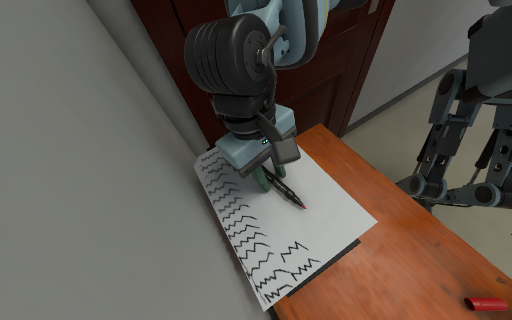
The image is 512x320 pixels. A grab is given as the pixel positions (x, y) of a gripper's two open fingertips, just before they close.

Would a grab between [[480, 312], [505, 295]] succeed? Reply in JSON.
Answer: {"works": false, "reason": "finger_hits_object"}

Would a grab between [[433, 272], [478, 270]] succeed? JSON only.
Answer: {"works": false, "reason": "misses"}

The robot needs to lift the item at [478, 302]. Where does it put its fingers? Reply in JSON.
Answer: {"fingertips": [[475, 289], [493, 318]]}

